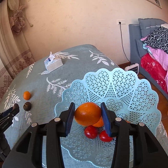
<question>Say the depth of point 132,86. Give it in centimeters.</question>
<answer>about 16.9 cm</answer>
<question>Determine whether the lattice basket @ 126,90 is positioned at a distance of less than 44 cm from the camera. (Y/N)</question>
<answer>Y</answer>
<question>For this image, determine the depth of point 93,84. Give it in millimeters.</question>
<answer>about 221 mm</answer>
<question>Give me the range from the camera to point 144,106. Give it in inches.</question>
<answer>about 5.0 in</answer>
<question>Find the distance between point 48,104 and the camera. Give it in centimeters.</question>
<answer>about 24.8 cm</answer>
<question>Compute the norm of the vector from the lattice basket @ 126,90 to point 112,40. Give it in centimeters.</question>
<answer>about 127.3 cm</answer>
